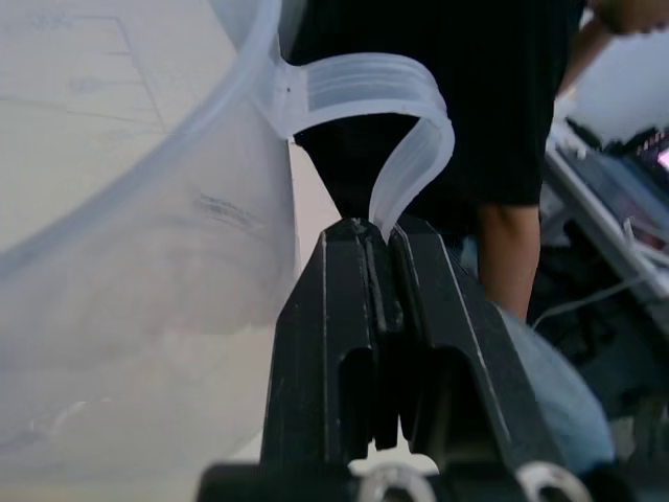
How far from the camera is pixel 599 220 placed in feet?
3.311

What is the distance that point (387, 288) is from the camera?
6.7 cm

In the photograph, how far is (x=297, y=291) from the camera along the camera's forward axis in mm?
65

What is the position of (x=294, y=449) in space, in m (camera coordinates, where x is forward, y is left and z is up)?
(0.056, 0.005, -0.028)

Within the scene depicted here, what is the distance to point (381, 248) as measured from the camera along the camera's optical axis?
6.8 centimetres

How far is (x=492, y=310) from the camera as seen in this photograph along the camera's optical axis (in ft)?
0.213

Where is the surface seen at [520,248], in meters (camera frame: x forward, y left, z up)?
(0.582, -0.266, -0.001)

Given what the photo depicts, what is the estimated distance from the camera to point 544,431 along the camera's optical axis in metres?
0.063

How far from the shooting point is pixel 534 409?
0.067 metres

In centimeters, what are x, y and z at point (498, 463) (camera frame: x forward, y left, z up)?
(5.9, -2.4, -3.1)

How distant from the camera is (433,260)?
67 millimetres

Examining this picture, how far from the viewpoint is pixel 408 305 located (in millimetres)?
64
